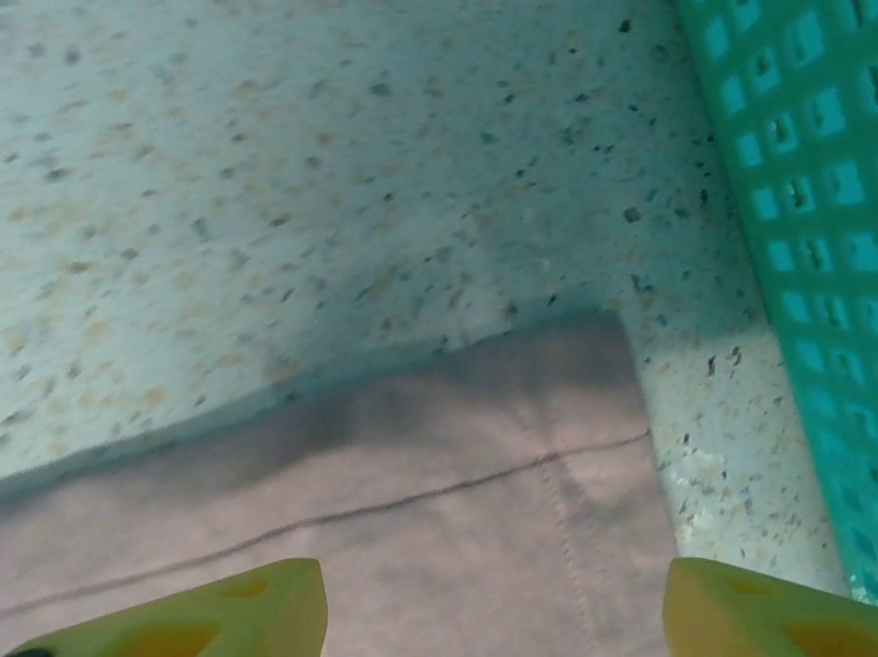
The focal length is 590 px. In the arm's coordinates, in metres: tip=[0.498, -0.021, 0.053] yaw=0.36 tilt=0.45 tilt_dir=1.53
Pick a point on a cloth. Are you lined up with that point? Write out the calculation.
Cloth: at (475, 499)
Spot straight below the gripper: (463, 519)
Gap right in the picture ~ 0.003 m
Gap up in the picture ~ 0.005 m
Picture right, in the arm's axes = (cos(yaw), sin(yaw)) = (cos(0.36), sin(0.36)) = (0.936, 0.352)
Picture up, in the arm's axes = (-sin(yaw), cos(yaw)) = (-0.352, 0.936)
Move = gap right * picture right + gap up * picture up = 0.003 * (0.936, 0.352) + 0.005 * (-0.352, 0.936) = (0.001, 0.006) m
Target = tip + move = (0.498, -0.021) + (0.001, 0.006) = (0.499, -0.015) m
Length of the move = sqrt(0.001**2 + 0.006**2) = 0.006 m
Lined up (within 0.02 m)? 0.006 < 0.02, so yes
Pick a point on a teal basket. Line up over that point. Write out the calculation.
Teal basket: at (837, 97)
Spot straight below the gripper: (463, 519)
Gap right in the picture ~ 0.049 m
Gap up in the picture ~ 0.074 m
Picture right, in the arm's axes = (cos(yaw), sin(yaw)) = (cos(0.36), sin(0.36)) = (0.936, 0.352)
Picture up, in the arm's axes = (-sin(yaw), cos(yaw)) = (-0.352, 0.936)
Move = gap right * picture right + gap up * picture up = 0.049 * (0.936, 0.352) + 0.074 * (-0.352, 0.936) = (0.020, 0.087) m
Target = tip + move = (0.498, -0.021) + (0.020, 0.087) = (0.518, 0.066) m
Length of the move = sqrt(0.020**2 + 0.087**2) = 0.089 m
Lined up before the move (within 0.02 m)? 0.089 >= 0.02, so no
